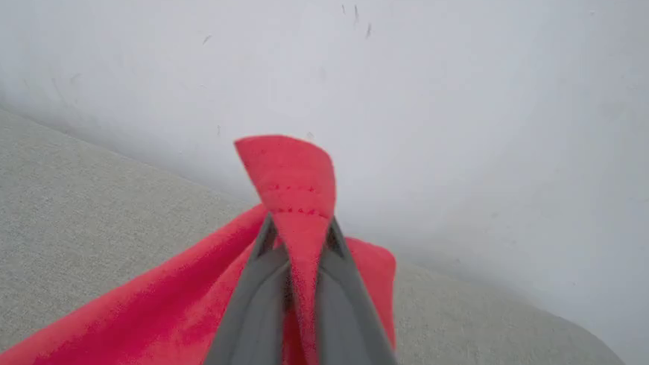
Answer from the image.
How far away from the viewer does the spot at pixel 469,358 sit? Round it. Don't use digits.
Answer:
Thirty-two centimetres.
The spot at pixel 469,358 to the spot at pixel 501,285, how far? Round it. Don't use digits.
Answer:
Twenty-six centimetres.
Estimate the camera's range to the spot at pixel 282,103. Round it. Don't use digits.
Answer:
Forty-six centimetres.
